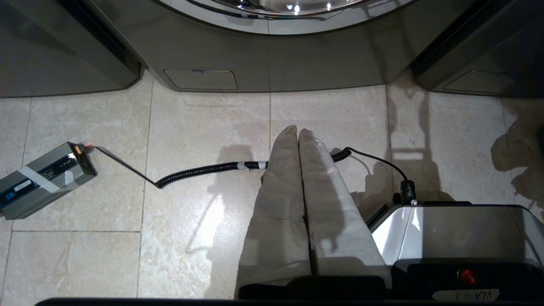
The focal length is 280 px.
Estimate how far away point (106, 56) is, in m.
0.628
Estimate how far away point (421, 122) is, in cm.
77.8
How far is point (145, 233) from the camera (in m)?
0.718
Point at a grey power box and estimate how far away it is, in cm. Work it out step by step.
Location: (61, 170)
Endpoints: (32, 161), (54, 200)
Apparent span = sqrt((54 - 32)^2 + (200 - 161)^2) = 45 px
Actual span ≈ 10.8 cm
Distance from the camera = focal length * actual span / apparent span = 280 * 10.8 / 45 = 67.2 cm
